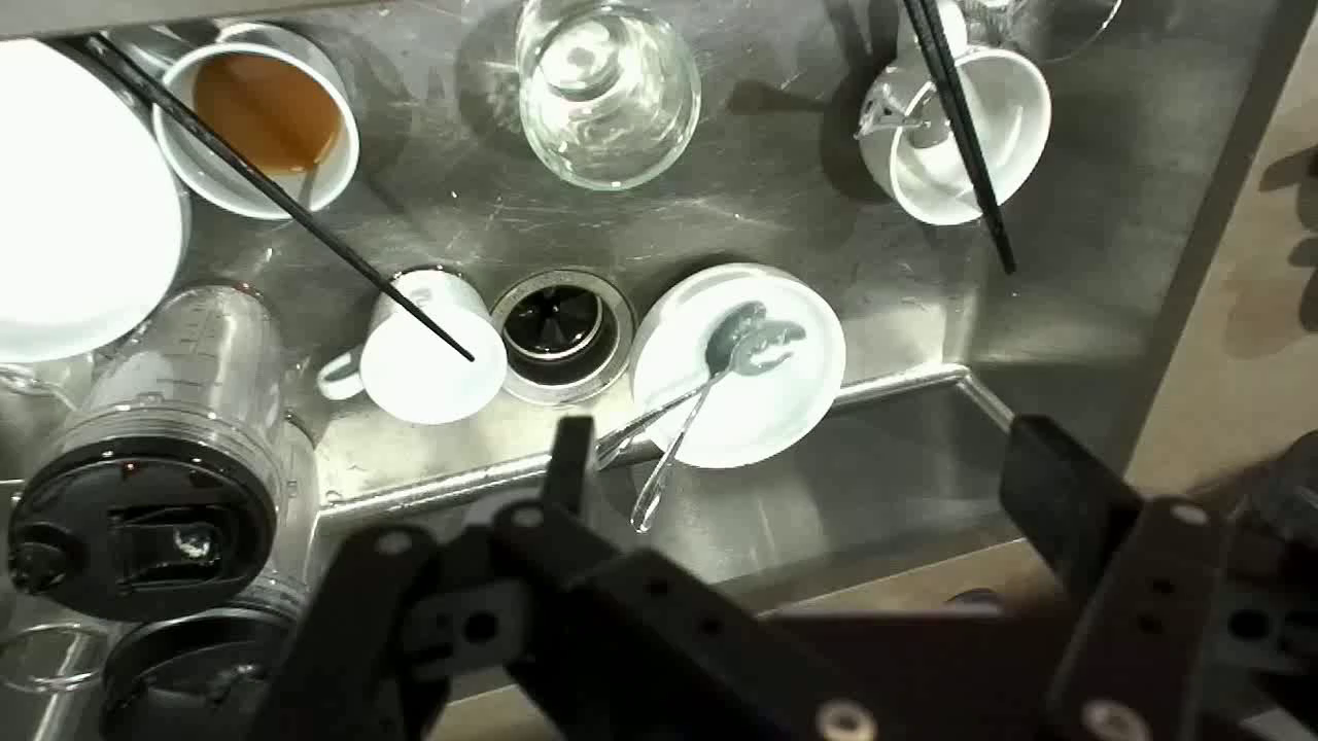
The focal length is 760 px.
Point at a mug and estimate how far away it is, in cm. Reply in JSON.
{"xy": [438, 391], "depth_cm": 53.7}
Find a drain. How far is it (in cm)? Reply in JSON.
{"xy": [557, 329], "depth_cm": 63.4}
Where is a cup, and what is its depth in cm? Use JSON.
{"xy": [232, 195], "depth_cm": 43.9}
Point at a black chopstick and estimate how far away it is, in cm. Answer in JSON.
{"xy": [277, 195], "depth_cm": 42.9}
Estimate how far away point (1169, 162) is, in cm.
47.2
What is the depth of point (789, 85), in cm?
54.6
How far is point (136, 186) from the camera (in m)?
0.408
